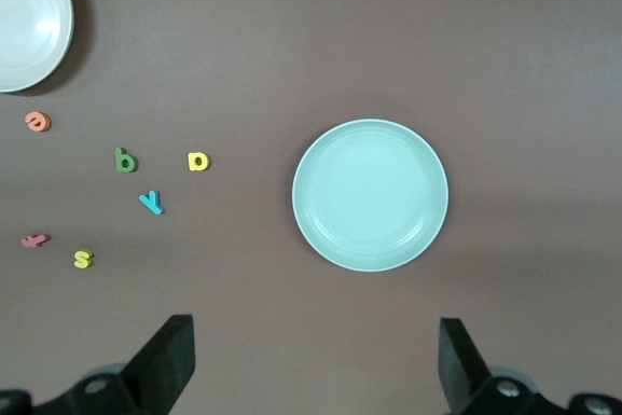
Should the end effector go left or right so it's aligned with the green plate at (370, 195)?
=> right
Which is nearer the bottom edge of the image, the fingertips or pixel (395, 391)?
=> pixel (395, 391)
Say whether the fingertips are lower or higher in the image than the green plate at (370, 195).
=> lower
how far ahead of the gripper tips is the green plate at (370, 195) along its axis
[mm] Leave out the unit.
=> 388
